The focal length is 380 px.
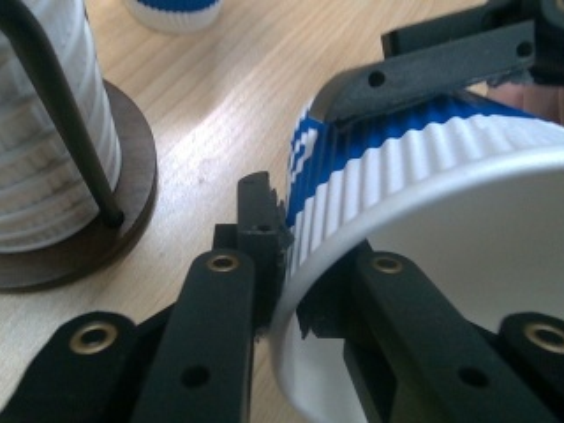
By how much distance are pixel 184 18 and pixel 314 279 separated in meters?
0.183

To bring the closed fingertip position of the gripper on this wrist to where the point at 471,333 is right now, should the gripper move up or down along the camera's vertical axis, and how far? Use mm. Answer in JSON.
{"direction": "down", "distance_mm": 16}

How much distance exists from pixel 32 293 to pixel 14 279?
0.011 metres

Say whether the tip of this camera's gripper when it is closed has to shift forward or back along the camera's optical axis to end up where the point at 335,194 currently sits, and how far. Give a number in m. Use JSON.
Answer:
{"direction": "back", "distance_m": 0.029}

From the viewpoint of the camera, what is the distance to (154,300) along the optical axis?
158 mm

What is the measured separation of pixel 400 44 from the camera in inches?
5.01

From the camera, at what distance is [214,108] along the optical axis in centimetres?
20.1

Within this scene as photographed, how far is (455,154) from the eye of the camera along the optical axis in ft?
0.241

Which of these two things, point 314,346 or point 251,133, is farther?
point 251,133

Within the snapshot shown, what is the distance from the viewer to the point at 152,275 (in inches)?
6.37

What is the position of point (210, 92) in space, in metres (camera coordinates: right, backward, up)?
(-0.039, -0.203, 0.064)

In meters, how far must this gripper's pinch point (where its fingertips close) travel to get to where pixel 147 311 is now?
0.084

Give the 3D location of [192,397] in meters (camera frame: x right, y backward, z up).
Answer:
(-0.011, -0.047, -0.023)

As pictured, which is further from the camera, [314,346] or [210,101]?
[210,101]

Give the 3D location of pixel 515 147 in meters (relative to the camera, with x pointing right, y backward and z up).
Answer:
(0.041, -0.069, 0.011)

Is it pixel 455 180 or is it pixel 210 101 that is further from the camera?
pixel 210 101

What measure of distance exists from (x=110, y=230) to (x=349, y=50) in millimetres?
178

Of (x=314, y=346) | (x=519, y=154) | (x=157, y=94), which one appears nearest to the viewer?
(x=519, y=154)

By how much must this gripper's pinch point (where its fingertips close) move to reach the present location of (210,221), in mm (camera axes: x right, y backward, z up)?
(-36, -65, -3)

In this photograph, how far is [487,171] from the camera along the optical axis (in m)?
0.068

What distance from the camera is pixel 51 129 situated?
0.098 metres

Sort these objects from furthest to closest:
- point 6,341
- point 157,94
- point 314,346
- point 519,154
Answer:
1. point 157,94
2. point 6,341
3. point 314,346
4. point 519,154

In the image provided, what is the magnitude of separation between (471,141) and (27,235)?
0.456 feet

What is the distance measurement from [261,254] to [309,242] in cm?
1.1

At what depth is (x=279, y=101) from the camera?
212mm

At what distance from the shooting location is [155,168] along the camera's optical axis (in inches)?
6.75

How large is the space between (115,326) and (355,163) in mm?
59
